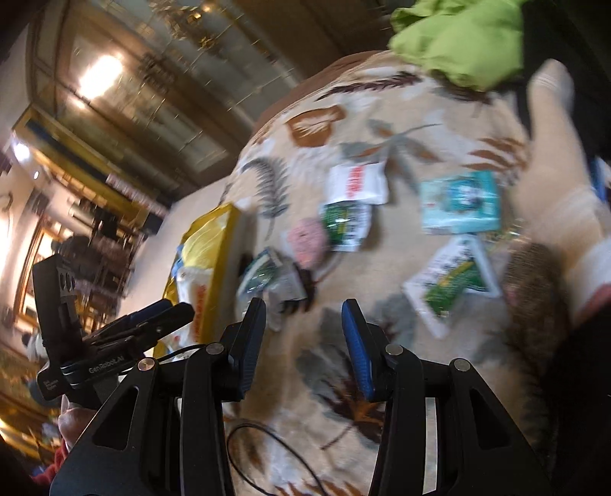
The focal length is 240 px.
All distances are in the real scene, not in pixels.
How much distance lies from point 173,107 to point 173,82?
20.8 centimetres

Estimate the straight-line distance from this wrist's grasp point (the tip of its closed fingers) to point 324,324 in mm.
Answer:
104

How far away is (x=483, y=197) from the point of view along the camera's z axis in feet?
0.504

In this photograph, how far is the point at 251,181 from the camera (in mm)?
435

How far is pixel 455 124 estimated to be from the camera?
221 millimetres

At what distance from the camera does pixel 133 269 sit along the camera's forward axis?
251.6cm

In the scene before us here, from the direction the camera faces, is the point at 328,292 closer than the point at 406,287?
No

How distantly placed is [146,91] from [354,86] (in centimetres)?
142.1

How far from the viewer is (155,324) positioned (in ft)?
0.489

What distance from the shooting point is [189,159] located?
1.643 meters

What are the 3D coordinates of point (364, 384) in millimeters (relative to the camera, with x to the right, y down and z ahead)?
(21, 46, 69)

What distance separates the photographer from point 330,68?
451mm

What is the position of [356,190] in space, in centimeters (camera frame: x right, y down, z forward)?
(5.7, -6.3, 24.2)

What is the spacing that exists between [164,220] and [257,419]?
271.7 centimetres

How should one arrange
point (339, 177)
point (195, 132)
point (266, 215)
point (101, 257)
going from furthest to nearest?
point (101, 257), point (195, 132), point (266, 215), point (339, 177)

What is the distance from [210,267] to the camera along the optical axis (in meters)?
0.315

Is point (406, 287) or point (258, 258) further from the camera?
point (258, 258)

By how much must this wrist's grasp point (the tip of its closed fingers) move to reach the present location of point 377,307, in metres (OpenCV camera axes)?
(0.067, 0.017, 0.075)

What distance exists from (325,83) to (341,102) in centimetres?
13.2

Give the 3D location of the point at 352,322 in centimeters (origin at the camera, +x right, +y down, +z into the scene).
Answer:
(2.1, 3.1, 9.5)

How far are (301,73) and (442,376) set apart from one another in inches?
44.36

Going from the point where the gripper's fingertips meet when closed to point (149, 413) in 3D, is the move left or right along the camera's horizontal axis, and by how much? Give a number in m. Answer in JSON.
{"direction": "left", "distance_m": 0.045}

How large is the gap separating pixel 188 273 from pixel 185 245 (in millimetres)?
65

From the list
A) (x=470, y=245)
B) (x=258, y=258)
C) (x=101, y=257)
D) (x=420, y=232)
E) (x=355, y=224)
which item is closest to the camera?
(x=470, y=245)

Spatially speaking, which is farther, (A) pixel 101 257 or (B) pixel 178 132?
(A) pixel 101 257

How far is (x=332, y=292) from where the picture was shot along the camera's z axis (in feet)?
0.774

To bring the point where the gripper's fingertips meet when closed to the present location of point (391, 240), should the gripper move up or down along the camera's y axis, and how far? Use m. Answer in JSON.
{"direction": "up", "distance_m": 0.045}
